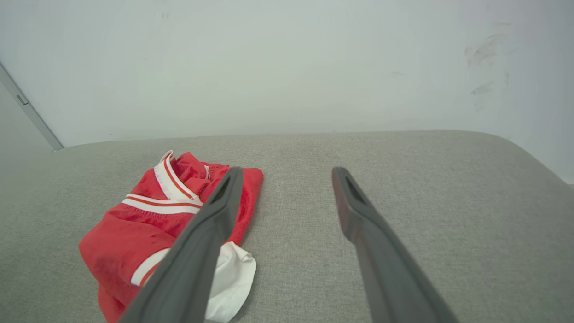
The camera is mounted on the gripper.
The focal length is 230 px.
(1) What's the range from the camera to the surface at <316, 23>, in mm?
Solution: 500 mm
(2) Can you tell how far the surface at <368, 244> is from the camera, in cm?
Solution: 7.2 cm
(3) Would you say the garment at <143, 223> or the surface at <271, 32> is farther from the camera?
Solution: the surface at <271, 32>
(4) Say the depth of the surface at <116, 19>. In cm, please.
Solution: 54.9 cm
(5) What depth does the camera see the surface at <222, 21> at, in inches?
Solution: 20.6 in
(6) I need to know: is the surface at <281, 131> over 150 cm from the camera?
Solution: no
